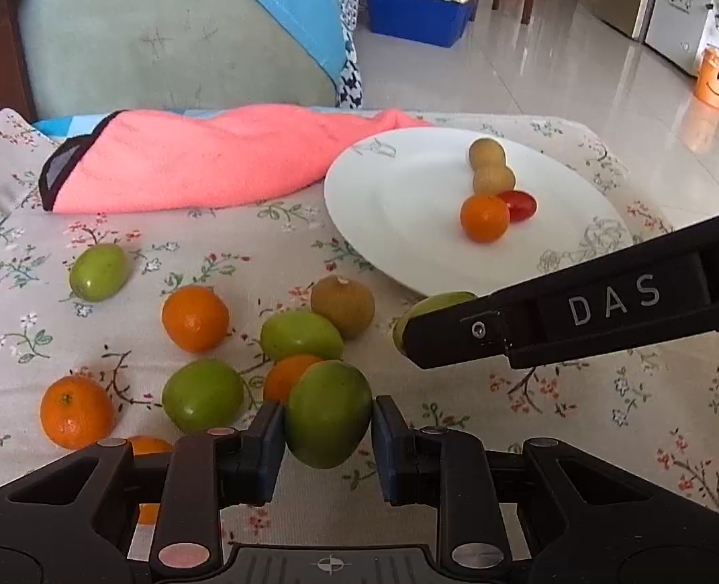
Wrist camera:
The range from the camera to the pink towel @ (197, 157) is 0.317 m.
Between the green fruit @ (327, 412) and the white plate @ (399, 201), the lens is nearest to the green fruit.
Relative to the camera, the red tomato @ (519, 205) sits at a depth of 0.313 m.
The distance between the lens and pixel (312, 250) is 0.292 m.
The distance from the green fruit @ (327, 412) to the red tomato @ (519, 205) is 0.228 m.
